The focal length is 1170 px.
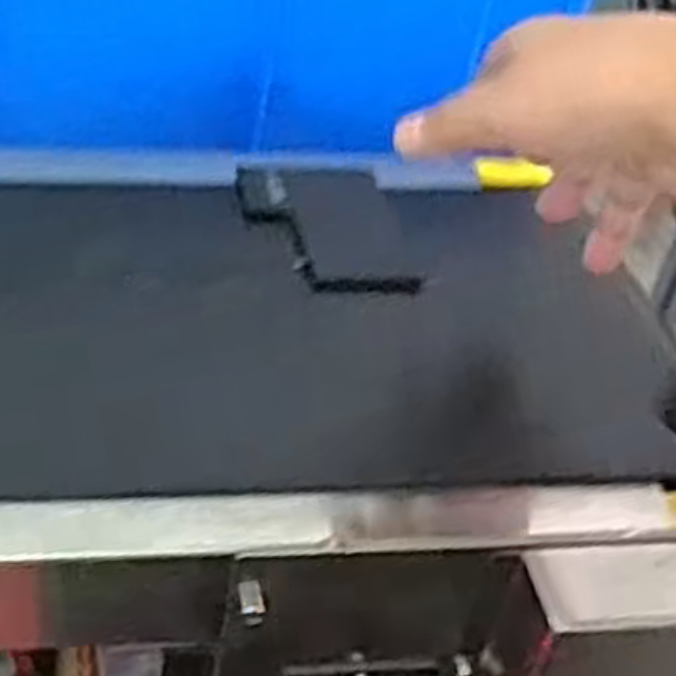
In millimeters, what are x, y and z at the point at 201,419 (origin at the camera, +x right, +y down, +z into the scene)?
(-67, 40, 574)

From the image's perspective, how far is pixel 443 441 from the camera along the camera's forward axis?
56.9cm

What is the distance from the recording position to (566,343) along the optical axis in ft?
1.84

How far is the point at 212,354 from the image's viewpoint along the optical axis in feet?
1.87

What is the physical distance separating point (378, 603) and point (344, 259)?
185 millimetres

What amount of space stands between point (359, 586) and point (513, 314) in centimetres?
17.6

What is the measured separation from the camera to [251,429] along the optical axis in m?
0.57

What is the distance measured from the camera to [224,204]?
56.1cm

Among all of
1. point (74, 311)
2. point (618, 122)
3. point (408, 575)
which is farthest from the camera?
point (74, 311)

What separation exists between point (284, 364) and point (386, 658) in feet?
0.55

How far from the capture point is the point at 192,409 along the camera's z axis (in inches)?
22.54

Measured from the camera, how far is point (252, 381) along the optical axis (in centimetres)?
57.2

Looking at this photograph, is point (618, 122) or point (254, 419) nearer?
point (618, 122)

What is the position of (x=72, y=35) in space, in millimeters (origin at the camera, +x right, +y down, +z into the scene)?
(-158, -180, 678)

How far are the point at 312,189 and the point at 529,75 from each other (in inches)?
7.89

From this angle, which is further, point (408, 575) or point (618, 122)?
point (408, 575)

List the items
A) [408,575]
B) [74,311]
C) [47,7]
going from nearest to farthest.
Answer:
1. [408,575]
2. [74,311]
3. [47,7]

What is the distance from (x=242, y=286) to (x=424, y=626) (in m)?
0.19

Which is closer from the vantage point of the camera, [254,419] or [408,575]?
[408,575]

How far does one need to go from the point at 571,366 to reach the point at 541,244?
0.190ft

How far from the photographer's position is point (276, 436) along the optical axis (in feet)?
1.88

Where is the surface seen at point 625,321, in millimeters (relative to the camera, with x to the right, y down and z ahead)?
(129, -8, 553)

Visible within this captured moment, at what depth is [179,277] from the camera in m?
0.56
